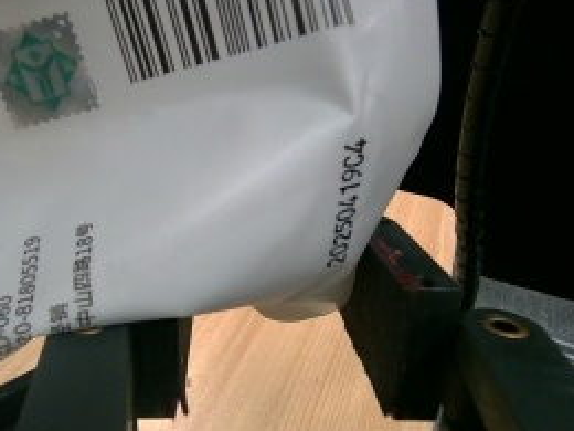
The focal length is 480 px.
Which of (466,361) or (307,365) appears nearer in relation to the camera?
(466,361)

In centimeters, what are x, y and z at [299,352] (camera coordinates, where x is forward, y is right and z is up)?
(24.7, 0.6, -7.0)

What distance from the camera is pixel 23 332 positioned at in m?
0.065

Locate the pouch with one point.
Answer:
[140, 177]

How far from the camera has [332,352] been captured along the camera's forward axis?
250 millimetres

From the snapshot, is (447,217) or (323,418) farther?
(447,217)

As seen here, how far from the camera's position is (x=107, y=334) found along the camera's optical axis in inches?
2.59

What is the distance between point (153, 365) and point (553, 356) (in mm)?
56

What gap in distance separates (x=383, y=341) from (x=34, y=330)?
0.182 ft

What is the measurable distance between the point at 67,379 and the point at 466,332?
0.184ft

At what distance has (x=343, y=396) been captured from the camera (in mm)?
227

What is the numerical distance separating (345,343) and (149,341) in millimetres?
198

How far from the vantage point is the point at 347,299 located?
9.5 centimetres

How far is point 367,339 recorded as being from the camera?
88mm

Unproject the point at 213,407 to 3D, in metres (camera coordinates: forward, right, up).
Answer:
(0.212, -0.033, -0.087)

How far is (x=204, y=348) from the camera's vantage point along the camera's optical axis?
9.45 inches

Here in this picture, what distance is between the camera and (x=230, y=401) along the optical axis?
0.710ft

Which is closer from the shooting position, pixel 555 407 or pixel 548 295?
pixel 555 407
